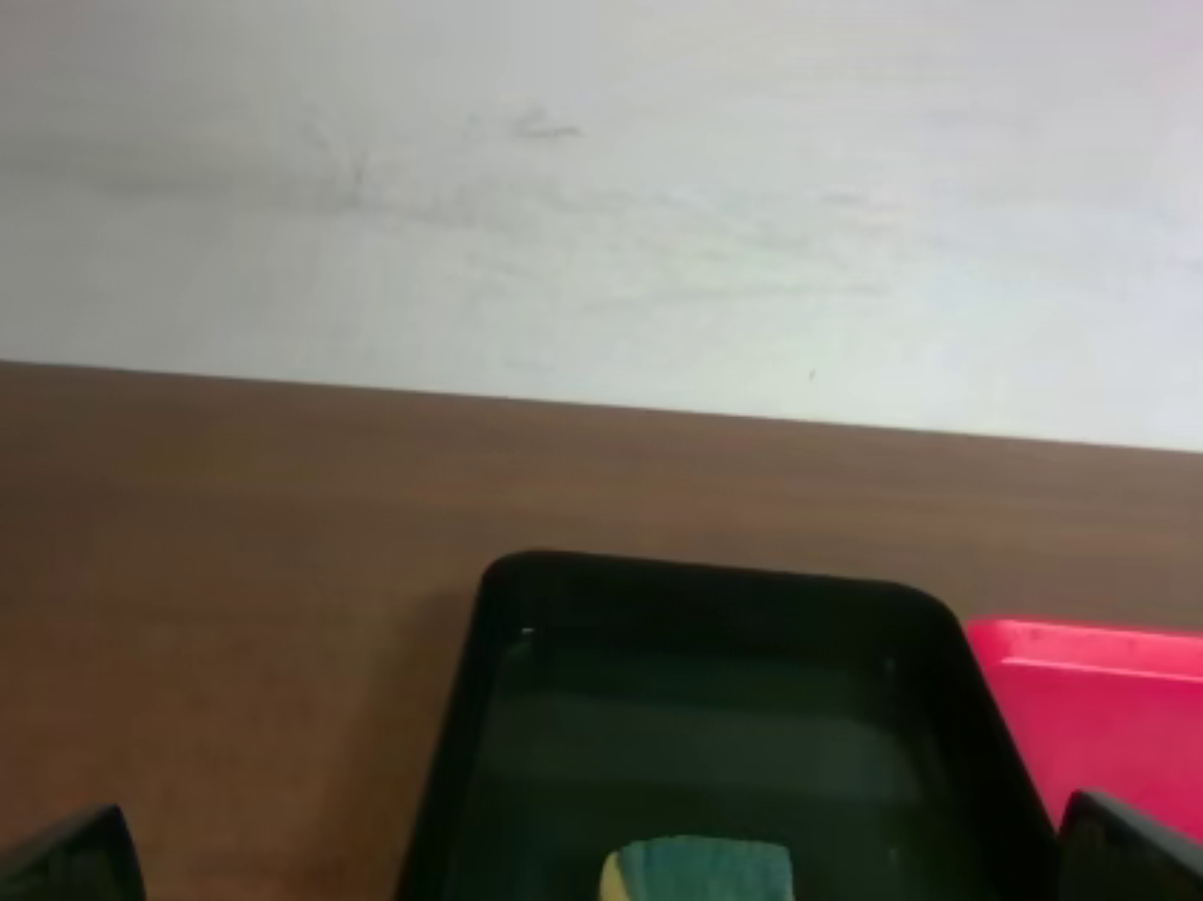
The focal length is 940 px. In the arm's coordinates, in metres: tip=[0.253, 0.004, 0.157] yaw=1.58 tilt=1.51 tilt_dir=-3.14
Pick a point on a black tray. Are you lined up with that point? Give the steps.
Black tray: at (699, 701)
Going straight down, the gripper lands: below the picture
Offset right in the picture ≈ 0.052 m
Offset up in the picture ≈ 0.222 m
Picture right, in the arm's axes = (cos(yaw), sin(yaw)) = (cos(1.58), sin(1.58)) = (-0.009, 1.000)
Picture up, in the arm's axes = (-sin(yaw), cos(yaw)) = (-1.000, -0.009)
Move = offset right * picture right + offset up * picture up = 0.052 * (-0.009, 1.000) + 0.222 * (-1.000, -0.009) = (-0.222, 0.050) m
Target = tip + move = (0.253, 0.004) + (-0.222, 0.050) = (0.031, 0.054) m
Distance to move = sqrt((-0.222)^2 + 0.050^2) = 0.228 m
Lined up (within 0.02 m)? 0.228 >= 0.02, so no
